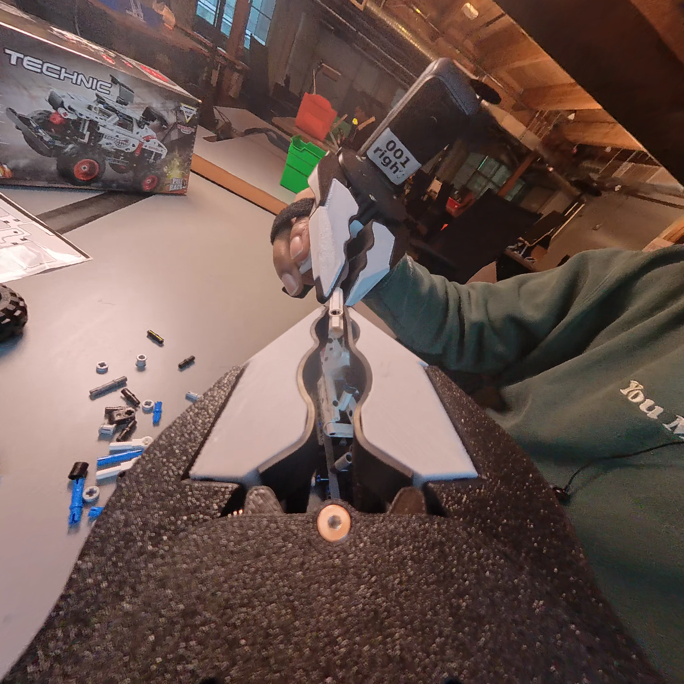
Which object has the greater depth, pixel (306, 464) or the toy box located at (96, 133)?
a) the toy box located at (96, 133)
b) pixel (306, 464)
Answer: a)
What's the straight distance from the toy box located at (96, 133) over to the grey table located at (192, 266)?
a) 185 mm
b) 1686 mm
c) 807 mm
d) 387 mm
Answer: a)
Say which is more distant from the camera: pixel (289, 197) or the grey table located at (192, 266).
a) pixel (289, 197)
b) the grey table located at (192, 266)
Answer: a)
